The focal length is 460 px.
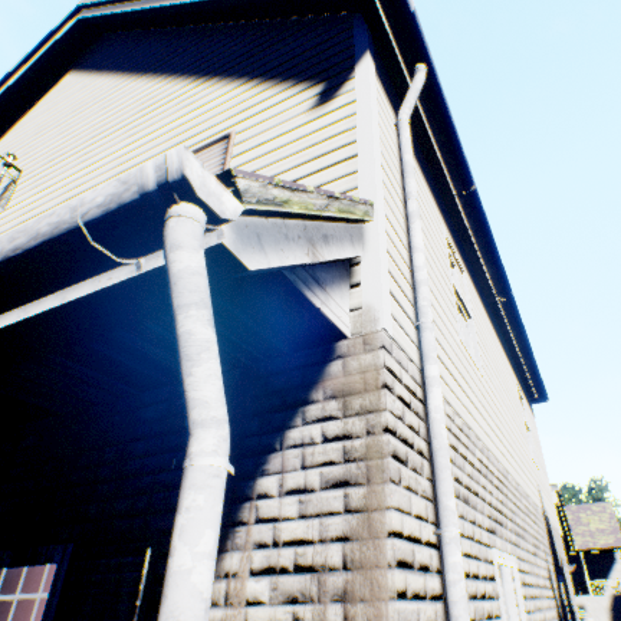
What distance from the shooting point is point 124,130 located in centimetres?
605

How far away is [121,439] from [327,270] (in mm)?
1830

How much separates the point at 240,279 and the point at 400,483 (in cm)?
123

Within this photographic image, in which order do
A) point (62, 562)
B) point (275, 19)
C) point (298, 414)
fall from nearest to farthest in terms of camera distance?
point (298, 414)
point (62, 562)
point (275, 19)

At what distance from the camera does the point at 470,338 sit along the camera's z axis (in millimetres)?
5466

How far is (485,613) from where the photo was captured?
285 cm

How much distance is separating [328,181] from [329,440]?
6.37 feet

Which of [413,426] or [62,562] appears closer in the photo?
[413,426]

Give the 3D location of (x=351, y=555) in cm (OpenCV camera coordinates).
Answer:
(19, 109, 199)

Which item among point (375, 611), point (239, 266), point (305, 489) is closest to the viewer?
point (239, 266)

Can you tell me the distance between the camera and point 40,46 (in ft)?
28.6

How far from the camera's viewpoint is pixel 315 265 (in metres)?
2.44

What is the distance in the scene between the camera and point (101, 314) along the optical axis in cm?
200

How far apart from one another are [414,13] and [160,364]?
3797 millimetres

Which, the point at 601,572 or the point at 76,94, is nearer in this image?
the point at 76,94

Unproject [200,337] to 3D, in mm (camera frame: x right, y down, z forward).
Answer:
(-298, 76, 1316)

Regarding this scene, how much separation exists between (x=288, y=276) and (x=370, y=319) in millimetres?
636

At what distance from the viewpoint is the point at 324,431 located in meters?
2.38

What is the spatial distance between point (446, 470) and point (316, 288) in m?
1.25

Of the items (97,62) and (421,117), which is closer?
(421,117)

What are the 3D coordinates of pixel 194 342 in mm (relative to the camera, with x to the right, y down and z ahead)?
(-311, 92, 1308)

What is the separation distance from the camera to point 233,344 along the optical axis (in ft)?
8.88

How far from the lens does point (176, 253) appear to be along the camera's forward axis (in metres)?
1.37
